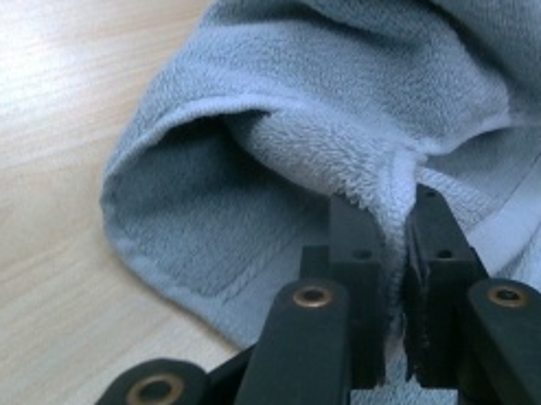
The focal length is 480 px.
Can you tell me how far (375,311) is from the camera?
7.6 cm

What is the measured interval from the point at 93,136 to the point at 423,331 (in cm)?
15.5

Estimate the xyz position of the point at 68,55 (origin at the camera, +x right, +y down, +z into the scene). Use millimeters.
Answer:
(-86, -64, 219)

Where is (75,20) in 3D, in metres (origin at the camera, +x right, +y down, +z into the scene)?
(-0.090, -0.086, 0.235)

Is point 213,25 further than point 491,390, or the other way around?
point 213,25

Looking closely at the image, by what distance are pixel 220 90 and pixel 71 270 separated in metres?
0.079

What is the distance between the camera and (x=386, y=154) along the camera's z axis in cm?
10.4

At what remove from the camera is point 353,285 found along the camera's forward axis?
0.077 metres

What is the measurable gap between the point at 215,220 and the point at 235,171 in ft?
0.062

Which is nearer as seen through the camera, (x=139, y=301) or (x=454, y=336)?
(x=454, y=336)

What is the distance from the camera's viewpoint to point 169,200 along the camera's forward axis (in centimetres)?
16.4

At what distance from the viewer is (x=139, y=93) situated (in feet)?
0.698

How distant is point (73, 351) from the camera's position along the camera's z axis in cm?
14.2

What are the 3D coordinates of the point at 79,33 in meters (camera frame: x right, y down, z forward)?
(-0.086, -0.078, 0.230)

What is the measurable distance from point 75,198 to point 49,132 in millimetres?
34

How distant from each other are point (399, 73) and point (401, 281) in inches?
2.41

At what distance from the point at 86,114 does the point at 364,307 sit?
0.158 m

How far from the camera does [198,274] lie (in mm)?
154

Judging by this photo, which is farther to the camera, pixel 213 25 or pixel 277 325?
pixel 213 25

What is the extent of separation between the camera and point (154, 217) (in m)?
0.161

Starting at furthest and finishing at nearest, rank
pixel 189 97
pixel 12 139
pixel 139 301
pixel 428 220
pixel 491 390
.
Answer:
pixel 12 139
pixel 139 301
pixel 189 97
pixel 428 220
pixel 491 390

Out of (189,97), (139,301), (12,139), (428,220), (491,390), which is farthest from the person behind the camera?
(12,139)

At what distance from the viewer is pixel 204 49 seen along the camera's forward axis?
0.130 metres
